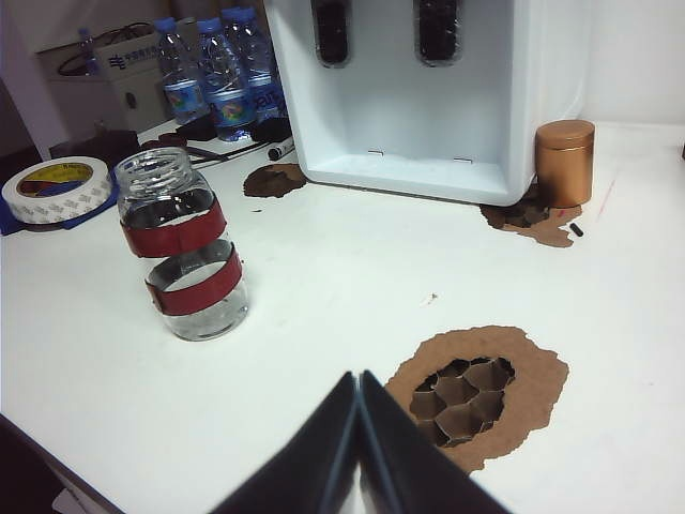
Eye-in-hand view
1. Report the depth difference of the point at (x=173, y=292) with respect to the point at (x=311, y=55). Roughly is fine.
-16 cm
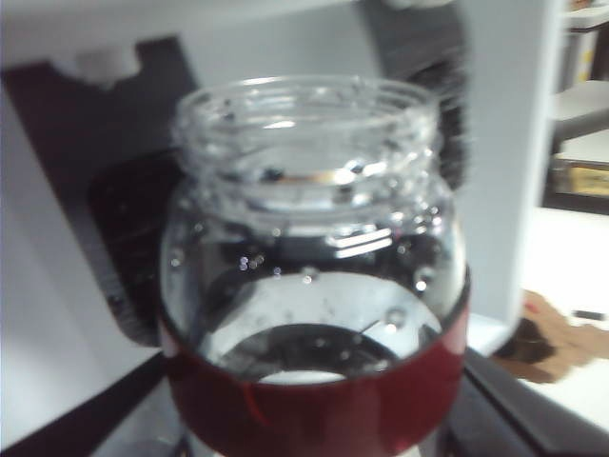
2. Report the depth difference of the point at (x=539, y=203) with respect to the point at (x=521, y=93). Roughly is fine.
20 cm
